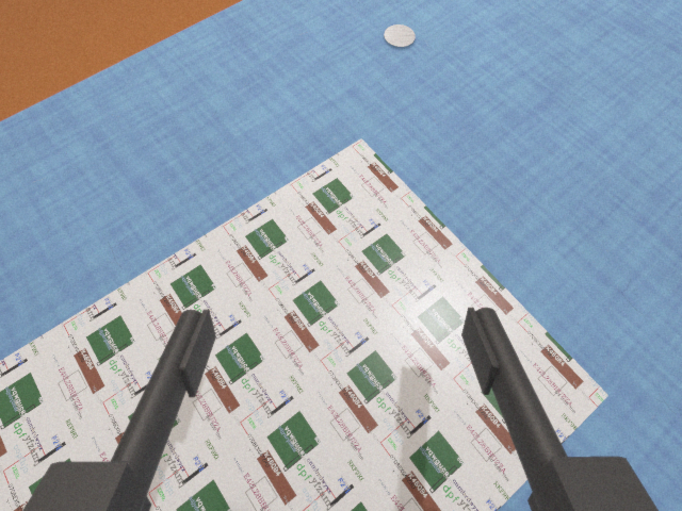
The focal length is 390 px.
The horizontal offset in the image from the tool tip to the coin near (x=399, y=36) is 4.8 cm right.
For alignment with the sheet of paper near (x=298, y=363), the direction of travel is left.
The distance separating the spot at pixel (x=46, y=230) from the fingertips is 19.8 cm.
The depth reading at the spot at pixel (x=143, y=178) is 25.2 cm.
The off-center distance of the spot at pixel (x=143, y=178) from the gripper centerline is 12.6 cm left.
